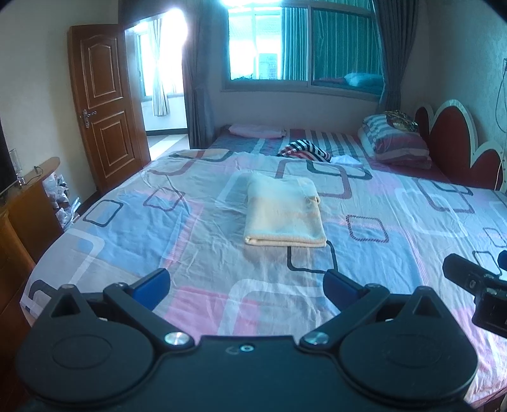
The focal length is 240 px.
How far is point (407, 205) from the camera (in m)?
0.62
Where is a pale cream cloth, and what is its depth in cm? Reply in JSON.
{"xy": [282, 210], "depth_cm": 56.3}
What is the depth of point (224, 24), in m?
1.75
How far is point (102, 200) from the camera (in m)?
0.63
